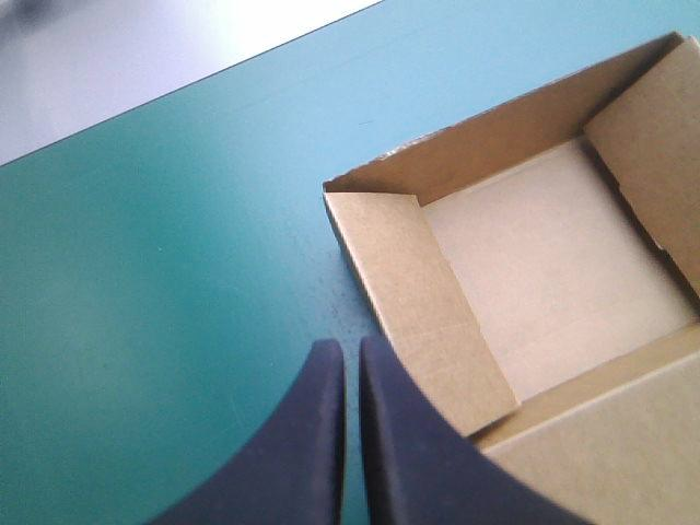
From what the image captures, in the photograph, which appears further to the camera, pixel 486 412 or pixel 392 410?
pixel 486 412

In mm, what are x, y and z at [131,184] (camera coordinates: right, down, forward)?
(-207, -50, 526)

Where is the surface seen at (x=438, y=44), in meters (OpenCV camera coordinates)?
(0.093, -0.193, 0.548)

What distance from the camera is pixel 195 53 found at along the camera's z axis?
585 millimetres

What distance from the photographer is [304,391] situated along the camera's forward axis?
0.302 feet

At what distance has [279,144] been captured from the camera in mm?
524

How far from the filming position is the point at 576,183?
0.47 meters

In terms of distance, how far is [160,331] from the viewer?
465mm

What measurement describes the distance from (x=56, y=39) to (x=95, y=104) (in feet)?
0.36

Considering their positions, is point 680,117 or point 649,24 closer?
point 680,117

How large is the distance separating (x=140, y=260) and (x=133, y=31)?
0.28m

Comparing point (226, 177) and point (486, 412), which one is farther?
point (226, 177)

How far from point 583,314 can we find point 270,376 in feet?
0.83

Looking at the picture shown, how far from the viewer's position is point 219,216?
0.50 metres

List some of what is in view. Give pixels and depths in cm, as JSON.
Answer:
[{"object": "box", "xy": [547, 264], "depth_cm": 44.3}]

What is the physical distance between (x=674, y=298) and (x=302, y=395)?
0.42 metres

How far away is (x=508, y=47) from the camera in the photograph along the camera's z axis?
53.6cm

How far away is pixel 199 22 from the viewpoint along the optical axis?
1.970 ft
